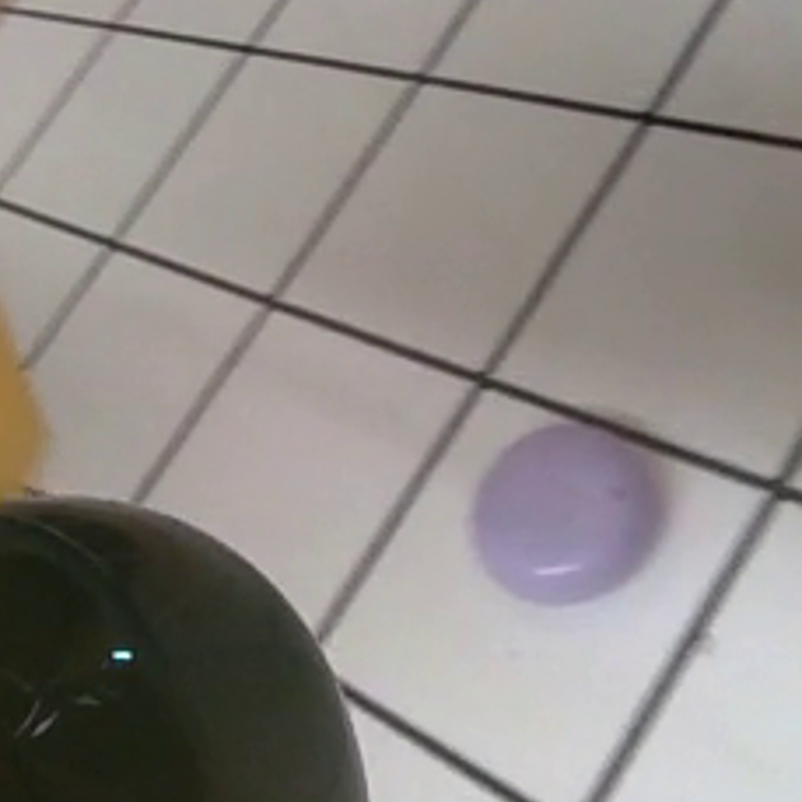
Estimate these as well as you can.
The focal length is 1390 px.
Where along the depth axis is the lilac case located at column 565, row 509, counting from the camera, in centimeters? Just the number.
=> 35.6
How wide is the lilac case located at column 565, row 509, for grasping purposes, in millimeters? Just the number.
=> 49
